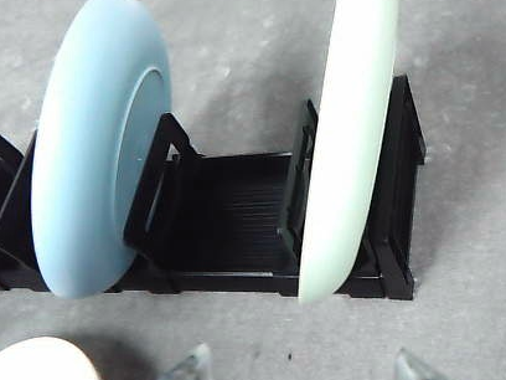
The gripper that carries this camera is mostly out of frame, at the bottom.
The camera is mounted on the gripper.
How much approach distance remains between the fingertips and the sage green plate at pixel (347, 124)? Approx. 116 mm
Operator question: is the sage green plate at pixel (347, 124) to the gripper's left in this view? No
What three-part shift, in the hand's frame, reaches the light blue plate at pixel (101, 148)? Left by 108 mm, up by 18 mm, forward by 188 mm
